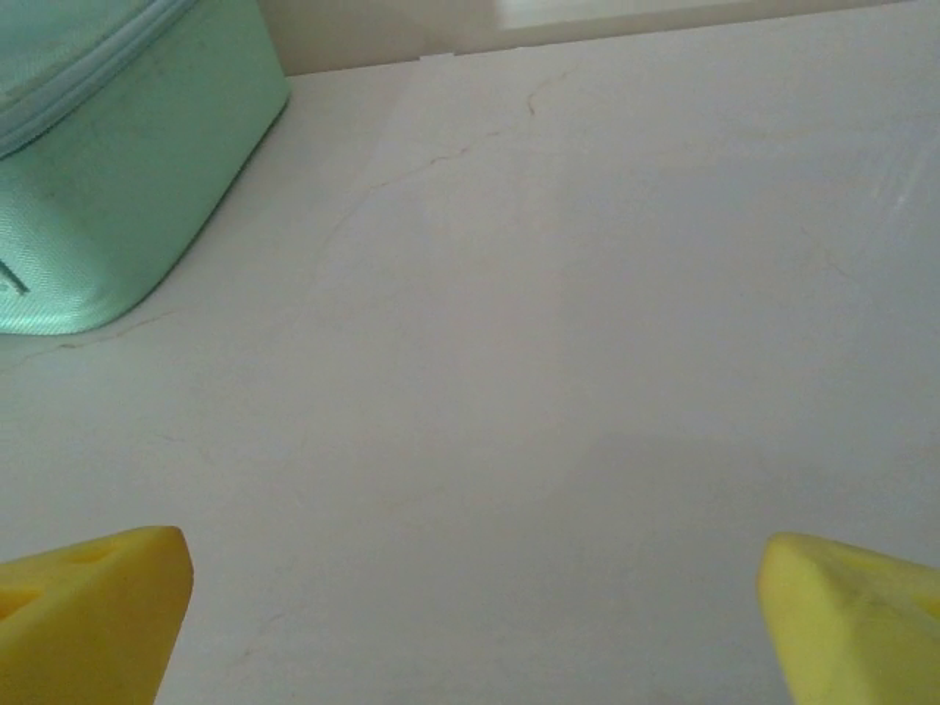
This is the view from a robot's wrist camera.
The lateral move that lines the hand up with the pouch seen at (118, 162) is 14.3 cm to the left.
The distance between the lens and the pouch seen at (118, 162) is 22.9 cm.
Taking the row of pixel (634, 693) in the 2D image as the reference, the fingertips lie above it.
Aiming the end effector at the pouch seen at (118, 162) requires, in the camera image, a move up.
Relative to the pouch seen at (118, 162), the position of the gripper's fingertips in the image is lower.
